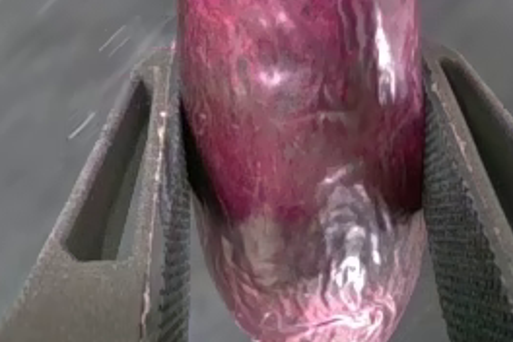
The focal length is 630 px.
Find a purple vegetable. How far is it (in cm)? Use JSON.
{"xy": [300, 125], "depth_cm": 10.0}
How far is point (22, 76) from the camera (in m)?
0.18
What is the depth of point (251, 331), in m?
0.11
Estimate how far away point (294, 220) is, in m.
0.10
